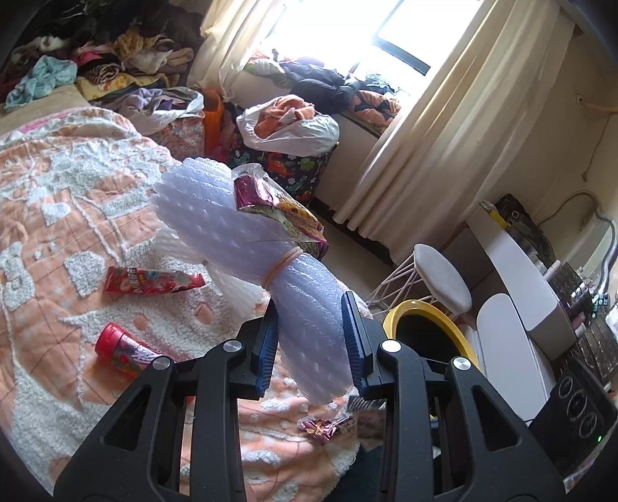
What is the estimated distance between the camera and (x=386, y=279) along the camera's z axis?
99.4 cm

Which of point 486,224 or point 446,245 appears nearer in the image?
point 486,224

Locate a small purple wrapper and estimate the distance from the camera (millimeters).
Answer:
[326,427], 188 millimeters

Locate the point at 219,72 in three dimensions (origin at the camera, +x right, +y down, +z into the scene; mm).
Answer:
(-570, -1113, 1150)

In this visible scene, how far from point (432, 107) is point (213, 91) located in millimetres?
1291

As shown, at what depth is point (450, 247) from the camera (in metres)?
1.318

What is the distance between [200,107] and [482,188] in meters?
1.656

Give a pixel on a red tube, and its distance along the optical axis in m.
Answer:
[124,350], 0.131 m

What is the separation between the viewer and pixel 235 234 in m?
0.103

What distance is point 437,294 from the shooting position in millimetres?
738

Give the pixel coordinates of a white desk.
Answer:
(514, 278)

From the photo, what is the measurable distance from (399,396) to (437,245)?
4.911 ft

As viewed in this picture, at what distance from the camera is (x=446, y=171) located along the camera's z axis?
1118 mm

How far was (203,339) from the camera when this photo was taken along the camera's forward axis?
20.5 cm

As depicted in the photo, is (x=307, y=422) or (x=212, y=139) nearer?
(x=307, y=422)

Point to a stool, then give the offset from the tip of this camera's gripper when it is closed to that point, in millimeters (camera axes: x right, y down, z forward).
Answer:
(440, 274), offset (513, 78, 688)

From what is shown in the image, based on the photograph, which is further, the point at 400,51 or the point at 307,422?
the point at 400,51

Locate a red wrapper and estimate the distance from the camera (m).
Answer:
[153, 280], 0.197 m

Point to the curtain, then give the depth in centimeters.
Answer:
(437, 155), 108.7 centimeters

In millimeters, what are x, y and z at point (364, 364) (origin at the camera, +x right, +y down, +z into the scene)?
(19, 40, 72)

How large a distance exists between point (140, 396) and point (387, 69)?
232.3 cm

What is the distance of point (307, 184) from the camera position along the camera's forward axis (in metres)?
1.160

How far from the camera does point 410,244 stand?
1.352 meters
